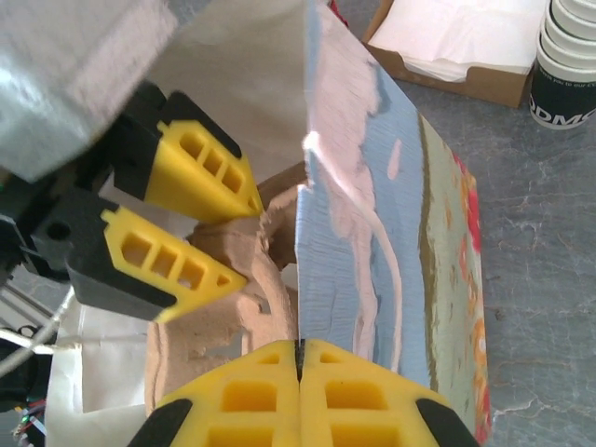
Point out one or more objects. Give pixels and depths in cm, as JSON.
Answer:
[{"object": "printed paper bag", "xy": [372, 186], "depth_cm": 14.0}]

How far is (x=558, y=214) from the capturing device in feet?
1.24

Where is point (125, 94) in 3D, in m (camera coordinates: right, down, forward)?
(-0.035, -0.025, 0.072)

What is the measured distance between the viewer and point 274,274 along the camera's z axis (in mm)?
132

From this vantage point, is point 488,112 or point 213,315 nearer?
point 213,315

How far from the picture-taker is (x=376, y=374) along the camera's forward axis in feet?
0.23

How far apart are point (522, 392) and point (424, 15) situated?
452 millimetres

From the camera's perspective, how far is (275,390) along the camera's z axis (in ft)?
0.23

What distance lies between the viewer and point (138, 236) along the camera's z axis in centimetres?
12.6

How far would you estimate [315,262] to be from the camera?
10.4 centimetres

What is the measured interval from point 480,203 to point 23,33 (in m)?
0.43

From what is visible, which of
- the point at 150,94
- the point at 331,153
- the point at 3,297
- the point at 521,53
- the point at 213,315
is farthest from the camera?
the point at 3,297

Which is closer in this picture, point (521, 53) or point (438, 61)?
point (521, 53)

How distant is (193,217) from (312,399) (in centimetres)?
13.1

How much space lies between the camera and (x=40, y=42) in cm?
6.2

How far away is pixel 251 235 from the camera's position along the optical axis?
0.15m

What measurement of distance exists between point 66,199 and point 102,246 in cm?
1.9

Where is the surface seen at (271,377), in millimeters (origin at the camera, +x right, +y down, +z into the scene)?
(-6, 31, 71)
